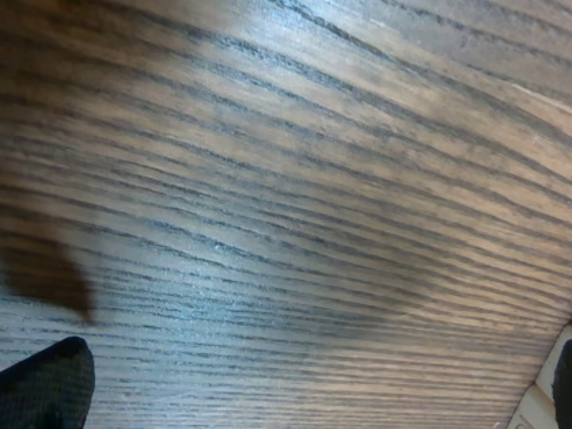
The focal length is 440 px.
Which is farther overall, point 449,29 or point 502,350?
point 502,350

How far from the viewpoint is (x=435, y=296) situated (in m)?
0.130

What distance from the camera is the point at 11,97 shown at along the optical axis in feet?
0.267

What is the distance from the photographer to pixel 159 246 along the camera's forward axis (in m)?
0.102

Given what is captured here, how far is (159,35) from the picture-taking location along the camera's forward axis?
82 mm

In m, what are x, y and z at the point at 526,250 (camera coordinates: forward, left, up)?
(0.130, -0.074, -0.011)

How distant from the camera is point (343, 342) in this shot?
0.130 meters

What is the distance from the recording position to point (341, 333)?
0.420 ft

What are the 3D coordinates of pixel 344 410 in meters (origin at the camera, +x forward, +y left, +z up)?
(0.145, -0.019, -0.065)

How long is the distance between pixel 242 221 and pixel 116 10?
49 mm

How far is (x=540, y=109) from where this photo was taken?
10.7 cm

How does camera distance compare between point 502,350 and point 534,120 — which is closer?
point 534,120

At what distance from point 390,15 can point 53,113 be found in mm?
68

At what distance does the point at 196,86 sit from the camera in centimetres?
8.7

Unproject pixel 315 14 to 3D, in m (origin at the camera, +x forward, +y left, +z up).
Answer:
(0.086, -0.006, 0.039)

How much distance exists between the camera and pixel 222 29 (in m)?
0.084

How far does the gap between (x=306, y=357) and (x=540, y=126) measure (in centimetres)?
9.1

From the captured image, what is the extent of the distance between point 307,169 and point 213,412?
7.9 centimetres

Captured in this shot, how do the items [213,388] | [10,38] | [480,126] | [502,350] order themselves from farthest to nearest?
1. [502,350]
2. [213,388]
3. [480,126]
4. [10,38]

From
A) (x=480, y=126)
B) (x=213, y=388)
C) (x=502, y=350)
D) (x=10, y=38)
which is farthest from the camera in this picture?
(x=502, y=350)

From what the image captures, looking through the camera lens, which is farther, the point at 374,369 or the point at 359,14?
the point at 374,369

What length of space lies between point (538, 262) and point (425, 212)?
5.0 centimetres

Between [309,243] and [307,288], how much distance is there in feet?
0.046
